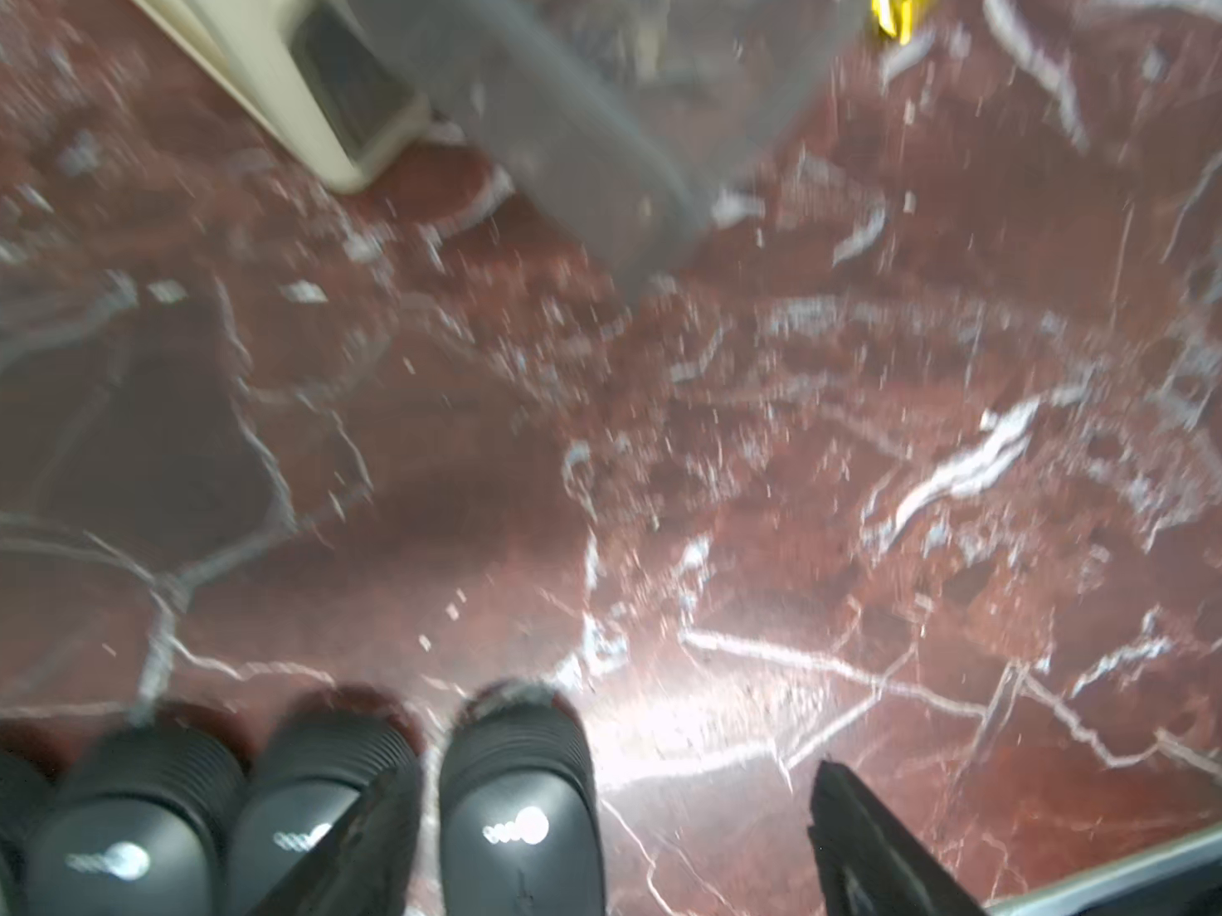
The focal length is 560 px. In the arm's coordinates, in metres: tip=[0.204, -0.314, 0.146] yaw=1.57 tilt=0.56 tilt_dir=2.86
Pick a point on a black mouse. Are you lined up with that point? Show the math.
Black mouse: at (522, 839)
Where the gripper would land: (555, 626)
Error right in the image ≈ -0.014 m
Error up in the image ≈ -0.062 m
Image right, in the arm's axes = (cos(yaw), sin(yaw)) = (cos(1.57), sin(1.57)) = (0.001, 1.000)
Image up, in the arm's axes = (-sin(yaw), cos(yaw)) = (-1.000, 0.001)
Move = error right × image right + error up × image up = -0.014 × (0.001, 1.000) + (-0.062) × (-1.000, 0.001) = (0.062, -0.014) m
New position = tip + move = (0.204, -0.314) + (0.062, -0.014) = (0.266, -0.328) m
Length of the move = √(0.062² + (-0.014)²) = 0.064 m
Lined up (within 0.02 m)? 0.064 ≥ 0.02, so no
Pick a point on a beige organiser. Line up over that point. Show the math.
Beige organiser: at (234, 20)
Where the gripper would land: (555, 626)
Error right in the image ≈ -0.089 m
Error up in the image ≈ 0.161 m
Image right, in the arm's axes = (cos(yaw), sin(yaw)) = (cos(1.57), sin(1.57)) = (0.001, 1.000)
Image up, in the arm's axes = (-sin(yaw), cos(yaw)) = (-1.000, 0.001)
Move = error right × image right + error up × image up = -0.089 × (0.001, 1.000) + 0.161 × (-1.000, 0.001) = (-0.161, -0.089) m
New position = tip + move = (0.204, -0.314) + (-0.161, -0.089) = (0.043, -0.403) m
Length of the move = √((-0.161)² + (-0.089)²) = 0.184 m
Lined up before the move (within 0.02 m)? 0.184 ≥ 0.02, so no
